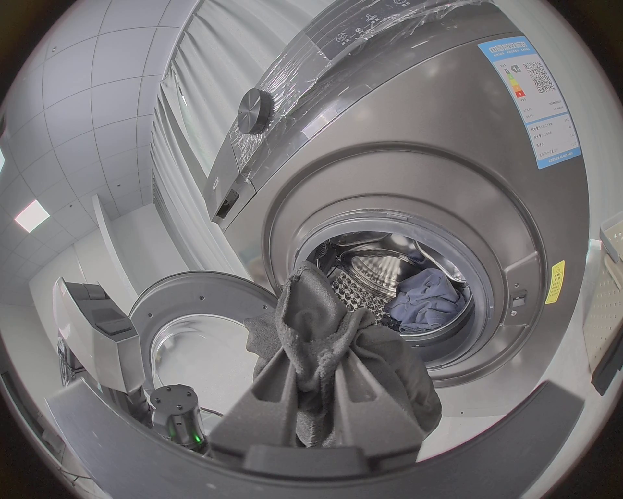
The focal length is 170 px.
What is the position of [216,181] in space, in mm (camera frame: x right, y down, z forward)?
(-188, -135, 296)

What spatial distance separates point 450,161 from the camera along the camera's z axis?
106 millimetres

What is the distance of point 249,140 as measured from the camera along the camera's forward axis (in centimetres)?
19.9

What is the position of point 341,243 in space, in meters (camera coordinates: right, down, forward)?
(0.105, -0.019, 0.588)

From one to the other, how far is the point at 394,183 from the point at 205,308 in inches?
14.59

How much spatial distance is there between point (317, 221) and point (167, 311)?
34.1 centimetres

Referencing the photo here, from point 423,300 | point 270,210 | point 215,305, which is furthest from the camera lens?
point 423,300

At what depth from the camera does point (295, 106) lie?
0.141m

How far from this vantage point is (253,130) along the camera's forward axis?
174 millimetres

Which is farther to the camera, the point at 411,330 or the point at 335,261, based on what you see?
the point at 335,261

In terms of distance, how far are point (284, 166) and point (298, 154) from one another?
0.026m

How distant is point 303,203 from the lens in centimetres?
22.4

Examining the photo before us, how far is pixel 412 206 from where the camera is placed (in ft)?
0.488

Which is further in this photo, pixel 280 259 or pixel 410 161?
pixel 280 259

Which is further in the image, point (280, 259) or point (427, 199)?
point (280, 259)

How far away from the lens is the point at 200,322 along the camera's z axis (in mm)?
288

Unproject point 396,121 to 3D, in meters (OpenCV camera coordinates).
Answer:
(0.072, -0.107, 0.111)

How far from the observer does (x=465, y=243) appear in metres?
0.129

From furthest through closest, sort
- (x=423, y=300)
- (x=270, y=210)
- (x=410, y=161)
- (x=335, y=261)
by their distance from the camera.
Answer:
(x=335, y=261)
(x=423, y=300)
(x=270, y=210)
(x=410, y=161)

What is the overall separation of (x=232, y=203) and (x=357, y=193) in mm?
238

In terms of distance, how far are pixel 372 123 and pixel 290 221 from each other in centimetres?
17.1

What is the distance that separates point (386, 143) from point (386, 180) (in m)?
0.037

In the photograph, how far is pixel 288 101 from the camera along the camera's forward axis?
14.2 centimetres
